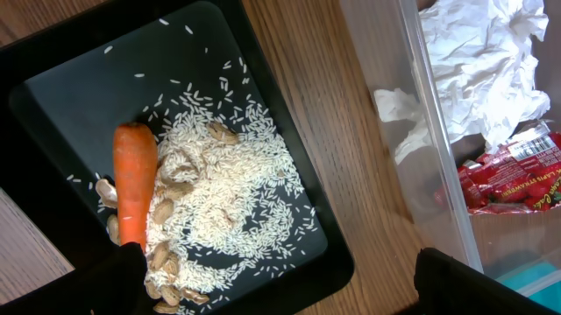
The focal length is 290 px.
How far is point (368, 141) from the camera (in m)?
0.26
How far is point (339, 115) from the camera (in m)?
0.25
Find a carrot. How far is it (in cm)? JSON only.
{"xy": [134, 189], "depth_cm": 20.8}
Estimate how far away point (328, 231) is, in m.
0.28
